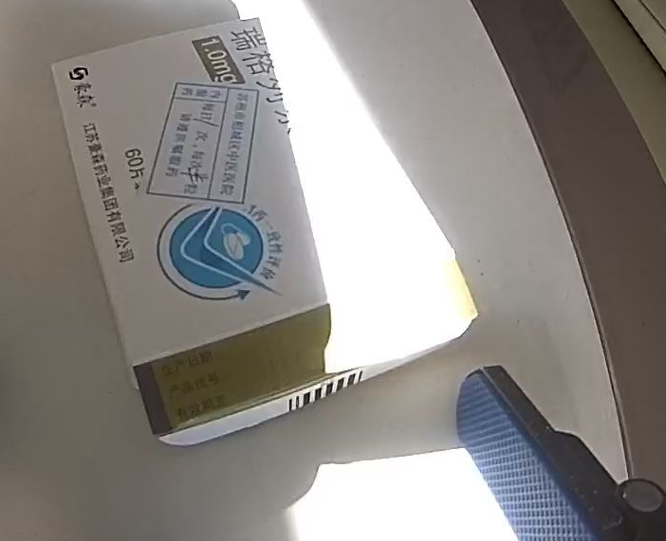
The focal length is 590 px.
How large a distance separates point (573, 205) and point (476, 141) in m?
0.04

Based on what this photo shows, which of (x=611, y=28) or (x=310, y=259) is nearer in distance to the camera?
(x=310, y=259)

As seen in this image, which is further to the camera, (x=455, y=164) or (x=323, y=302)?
(x=455, y=164)

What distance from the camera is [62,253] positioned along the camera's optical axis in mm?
126

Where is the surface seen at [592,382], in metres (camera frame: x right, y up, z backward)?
(0.065, -0.028, -0.133)

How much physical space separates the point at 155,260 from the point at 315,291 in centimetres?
3.2

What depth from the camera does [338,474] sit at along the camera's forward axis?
0.11 m

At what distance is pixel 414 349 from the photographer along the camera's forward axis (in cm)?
11.7

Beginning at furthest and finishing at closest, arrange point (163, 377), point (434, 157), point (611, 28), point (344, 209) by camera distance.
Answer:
point (611, 28) > point (434, 157) > point (344, 209) > point (163, 377)

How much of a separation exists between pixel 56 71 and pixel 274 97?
0.193 ft

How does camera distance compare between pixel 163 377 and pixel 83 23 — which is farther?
pixel 83 23

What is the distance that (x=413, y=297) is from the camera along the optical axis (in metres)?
0.12

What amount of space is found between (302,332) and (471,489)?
1.97 inches

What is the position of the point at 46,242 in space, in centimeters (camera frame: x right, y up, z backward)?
(-6.8, 0.6, -12.6)

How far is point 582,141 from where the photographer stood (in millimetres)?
175

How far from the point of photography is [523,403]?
102mm

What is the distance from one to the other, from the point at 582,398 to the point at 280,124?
0.10 metres

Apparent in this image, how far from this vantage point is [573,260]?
150 millimetres

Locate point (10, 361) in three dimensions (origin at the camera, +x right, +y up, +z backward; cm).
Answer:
(-6.8, -2.1, -11.0)

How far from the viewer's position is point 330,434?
4.61 inches

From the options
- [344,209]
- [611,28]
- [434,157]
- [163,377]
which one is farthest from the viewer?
[611,28]

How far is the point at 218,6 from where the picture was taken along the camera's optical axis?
18.0 centimetres

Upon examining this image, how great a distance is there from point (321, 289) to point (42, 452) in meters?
0.07
